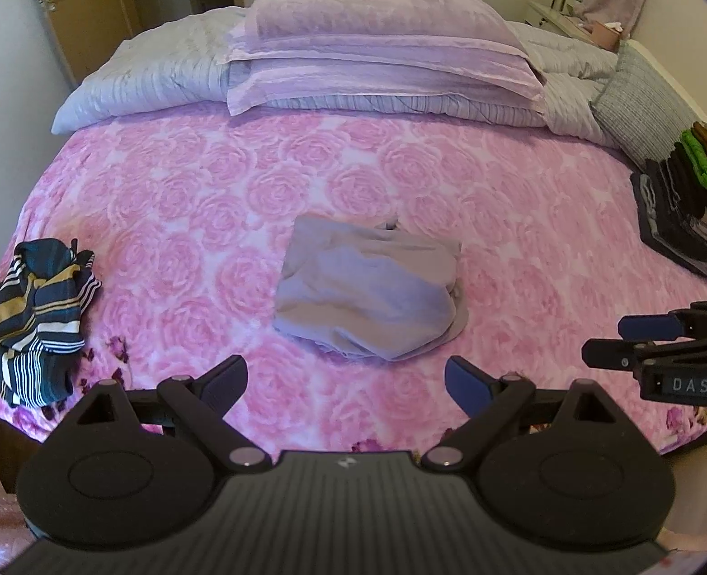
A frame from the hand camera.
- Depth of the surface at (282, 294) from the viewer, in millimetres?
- That's 486 millimetres.
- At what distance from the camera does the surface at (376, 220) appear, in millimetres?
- The depth is 570 millimetres.
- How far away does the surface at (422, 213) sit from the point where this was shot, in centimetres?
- I'd say 58.5 centimetres.
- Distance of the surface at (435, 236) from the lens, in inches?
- 22.2 inches or so.
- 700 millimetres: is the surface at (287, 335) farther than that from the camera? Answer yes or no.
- No
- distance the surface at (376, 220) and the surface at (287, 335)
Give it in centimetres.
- My estimate is 25.1 centimetres.
